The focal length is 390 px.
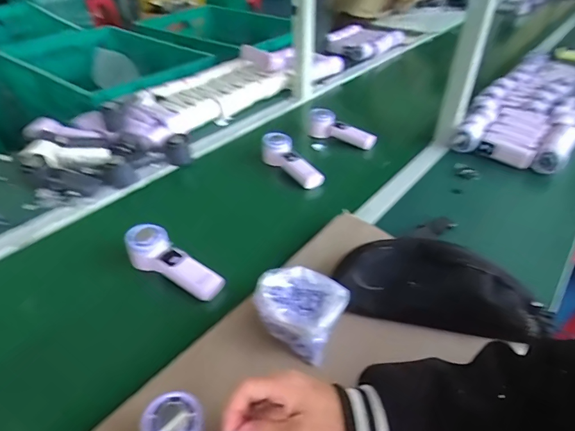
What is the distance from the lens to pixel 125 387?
1.748 feet

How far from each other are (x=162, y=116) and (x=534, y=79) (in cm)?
109.8

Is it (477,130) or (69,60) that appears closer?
(477,130)

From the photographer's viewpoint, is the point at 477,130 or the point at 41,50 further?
the point at 41,50

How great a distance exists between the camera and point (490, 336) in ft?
1.668

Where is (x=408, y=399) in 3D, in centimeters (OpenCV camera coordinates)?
(11.5, 17.5, 36.9)

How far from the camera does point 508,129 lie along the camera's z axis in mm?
931

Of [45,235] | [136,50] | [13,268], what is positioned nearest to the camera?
[13,268]

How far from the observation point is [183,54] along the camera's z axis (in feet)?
4.349

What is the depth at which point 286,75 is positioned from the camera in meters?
1.176

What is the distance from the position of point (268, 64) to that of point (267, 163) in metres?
0.455

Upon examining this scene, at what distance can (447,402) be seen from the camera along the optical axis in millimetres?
357

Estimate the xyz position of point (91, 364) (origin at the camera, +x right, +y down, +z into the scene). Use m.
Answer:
(-0.272, 0.206, 0.539)

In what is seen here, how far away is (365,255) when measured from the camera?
55.8 centimetres

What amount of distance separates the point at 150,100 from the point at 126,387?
719mm

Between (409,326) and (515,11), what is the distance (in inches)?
92.77

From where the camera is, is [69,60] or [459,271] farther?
[69,60]

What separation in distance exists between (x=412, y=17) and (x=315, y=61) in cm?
91.4

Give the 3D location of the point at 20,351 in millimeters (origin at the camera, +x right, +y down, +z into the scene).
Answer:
(-367, 187, 532)

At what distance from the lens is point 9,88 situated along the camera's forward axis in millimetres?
1395

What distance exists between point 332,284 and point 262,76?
810 mm

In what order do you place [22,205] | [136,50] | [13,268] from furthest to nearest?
1. [136,50]
2. [22,205]
3. [13,268]

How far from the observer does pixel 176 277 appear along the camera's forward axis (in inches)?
22.90
